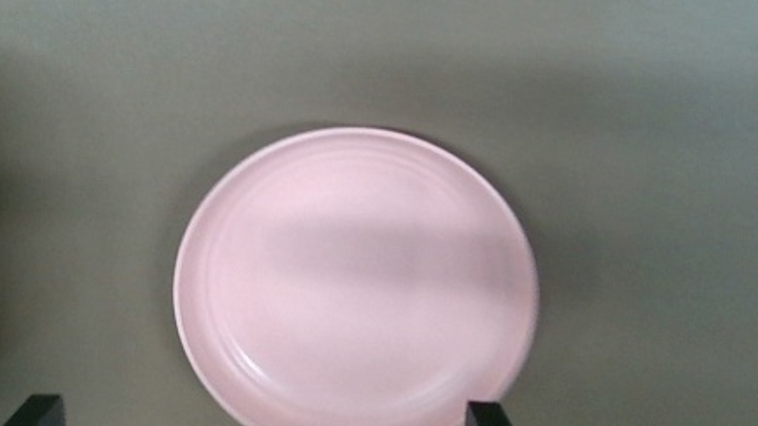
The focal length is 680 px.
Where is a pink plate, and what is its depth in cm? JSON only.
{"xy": [357, 288], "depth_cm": 39.1}
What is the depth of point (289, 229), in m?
0.38
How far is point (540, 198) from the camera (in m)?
0.38
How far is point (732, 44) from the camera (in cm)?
35.0
